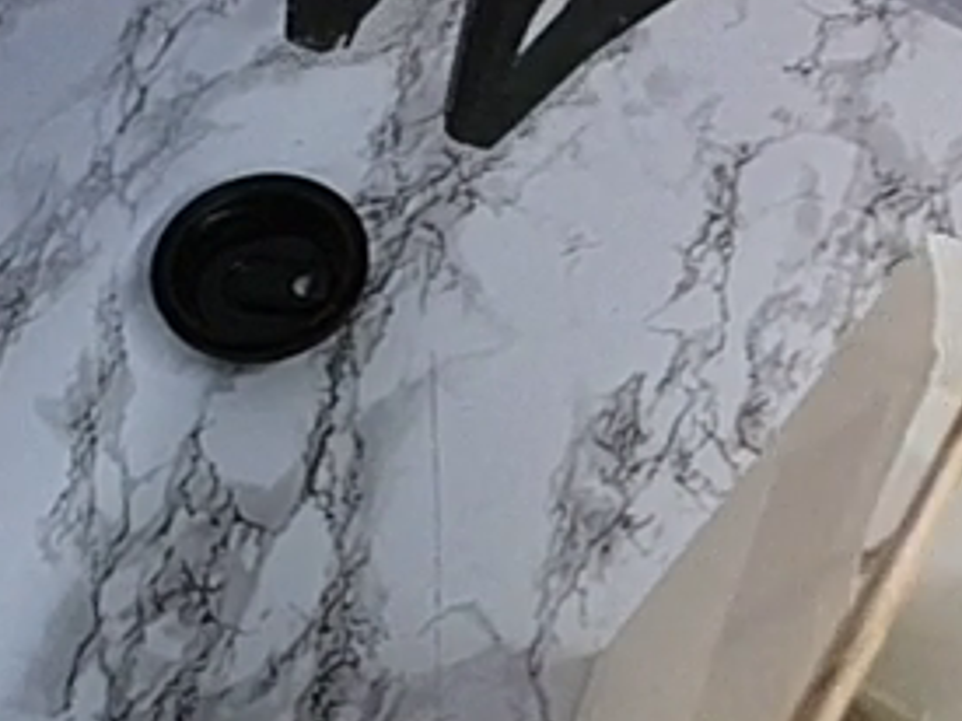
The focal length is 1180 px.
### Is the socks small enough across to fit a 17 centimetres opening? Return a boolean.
not in the image

